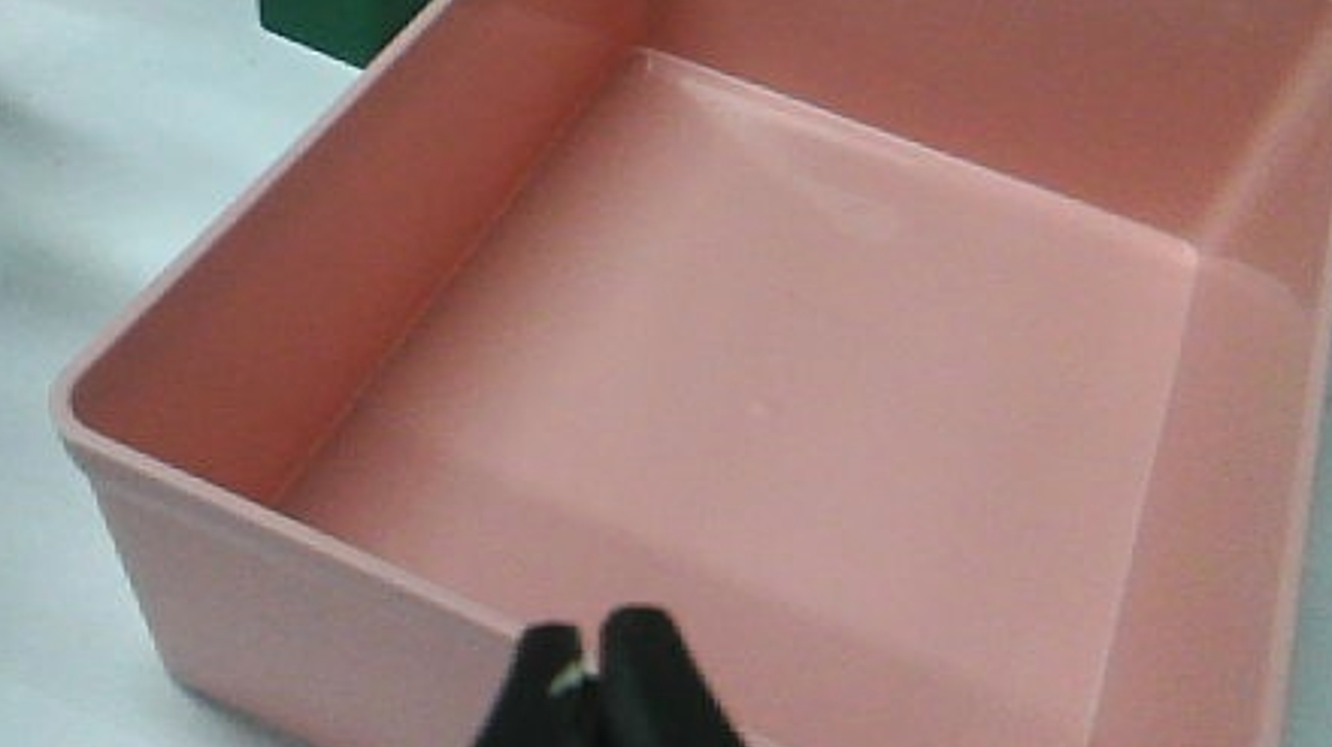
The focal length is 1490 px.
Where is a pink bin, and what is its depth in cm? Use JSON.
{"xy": [818, 261], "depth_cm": 49.1}
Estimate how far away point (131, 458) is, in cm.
28.6
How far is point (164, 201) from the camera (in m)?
0.48
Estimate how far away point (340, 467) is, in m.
0.41
